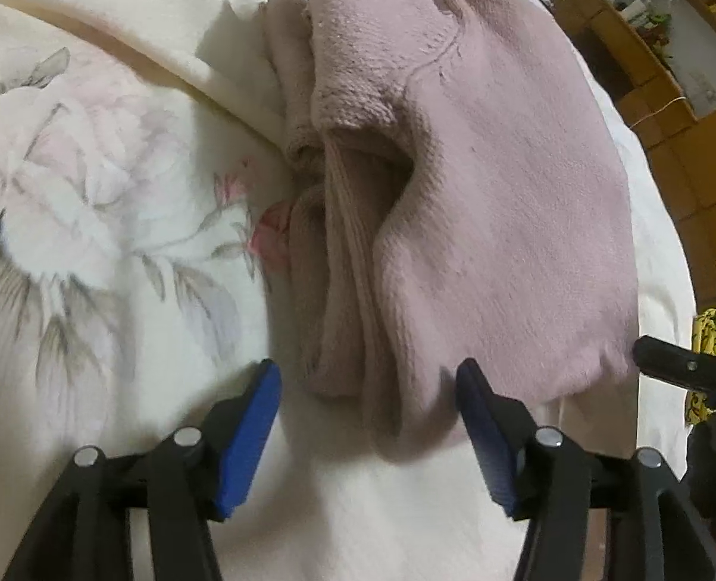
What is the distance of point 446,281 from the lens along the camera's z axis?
123mm

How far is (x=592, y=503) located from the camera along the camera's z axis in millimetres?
63

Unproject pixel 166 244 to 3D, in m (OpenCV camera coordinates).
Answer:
(-0.064, -0.015, 0.110)

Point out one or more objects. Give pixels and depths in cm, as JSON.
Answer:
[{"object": "cream floral bedspread", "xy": [68, 197], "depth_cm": 9.4}, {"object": "dusty pink knit garment", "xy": [491, 197], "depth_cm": 13.8}]

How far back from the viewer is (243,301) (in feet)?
0.401

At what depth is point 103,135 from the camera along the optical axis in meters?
0.106

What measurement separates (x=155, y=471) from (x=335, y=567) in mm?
84

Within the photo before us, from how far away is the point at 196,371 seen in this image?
10.6cm

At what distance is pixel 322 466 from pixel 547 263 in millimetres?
129

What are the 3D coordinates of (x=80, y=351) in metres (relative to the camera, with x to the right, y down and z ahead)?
(-0.084, 0.019, 0.087)

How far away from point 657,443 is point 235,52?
1.532 ft

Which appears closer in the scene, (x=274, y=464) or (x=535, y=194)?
(x=274, y=464)

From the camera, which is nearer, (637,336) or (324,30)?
(324,30)

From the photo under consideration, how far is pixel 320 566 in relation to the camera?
4.07 inches

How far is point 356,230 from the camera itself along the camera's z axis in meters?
0.121

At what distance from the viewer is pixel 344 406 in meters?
0.132

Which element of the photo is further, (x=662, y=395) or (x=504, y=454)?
(x=662, y=395)

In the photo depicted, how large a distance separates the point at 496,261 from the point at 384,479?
96 mm
